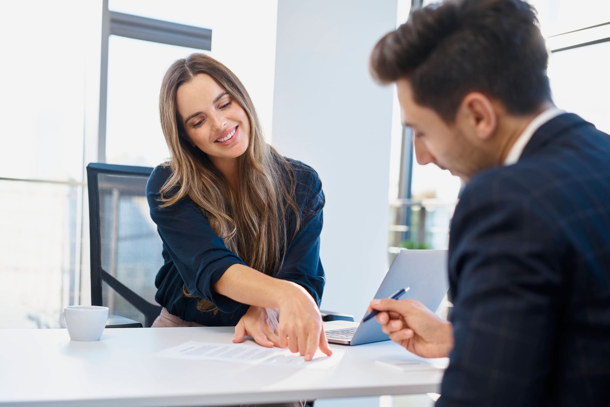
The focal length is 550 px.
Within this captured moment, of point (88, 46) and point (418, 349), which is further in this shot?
point (88, 46)

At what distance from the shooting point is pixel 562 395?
0.59 m

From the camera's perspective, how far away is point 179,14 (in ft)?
11.4

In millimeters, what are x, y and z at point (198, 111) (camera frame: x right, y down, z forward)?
(-327, -281, 1696)

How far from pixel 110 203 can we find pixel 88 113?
1.43 metres

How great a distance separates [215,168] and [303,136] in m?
1.09

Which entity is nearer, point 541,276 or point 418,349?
point 541,276

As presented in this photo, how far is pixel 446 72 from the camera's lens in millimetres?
734

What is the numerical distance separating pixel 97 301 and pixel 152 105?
5.67 feet

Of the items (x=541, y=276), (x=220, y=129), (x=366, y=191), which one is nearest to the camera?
(x=541, y=276)

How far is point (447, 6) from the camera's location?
760 millimetres

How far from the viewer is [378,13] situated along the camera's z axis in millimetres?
3027

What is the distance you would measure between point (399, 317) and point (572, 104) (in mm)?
2571

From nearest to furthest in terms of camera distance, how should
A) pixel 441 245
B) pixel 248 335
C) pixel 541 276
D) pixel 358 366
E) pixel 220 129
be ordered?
pixel 541 276 → pixel 358 366 → pixel 248 335 → pixel 220 129 → pixel 441 245

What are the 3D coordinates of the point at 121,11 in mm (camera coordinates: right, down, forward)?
(-1096, -1148, 3307)

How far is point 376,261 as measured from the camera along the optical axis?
3078 millimetres

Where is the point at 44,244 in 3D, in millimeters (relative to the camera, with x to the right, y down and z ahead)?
(-1487, 231, 3146)

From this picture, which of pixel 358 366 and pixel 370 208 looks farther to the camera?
pixel 370 208

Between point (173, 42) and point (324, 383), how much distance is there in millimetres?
2951

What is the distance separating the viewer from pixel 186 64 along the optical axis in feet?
5.68

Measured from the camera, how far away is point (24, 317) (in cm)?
312

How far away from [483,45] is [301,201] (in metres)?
1.05

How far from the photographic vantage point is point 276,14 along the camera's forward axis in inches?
108
